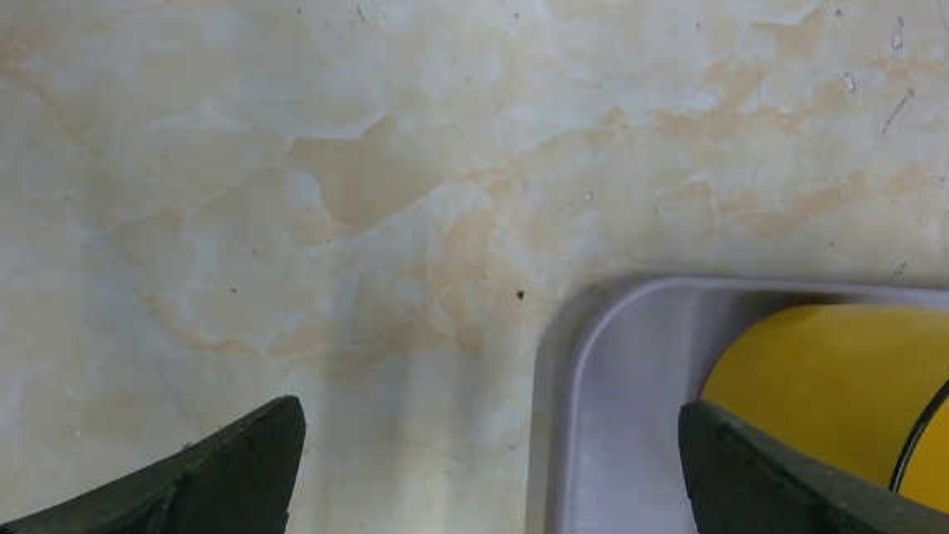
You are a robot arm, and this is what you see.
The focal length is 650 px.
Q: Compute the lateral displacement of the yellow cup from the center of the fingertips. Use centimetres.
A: 8.8 right
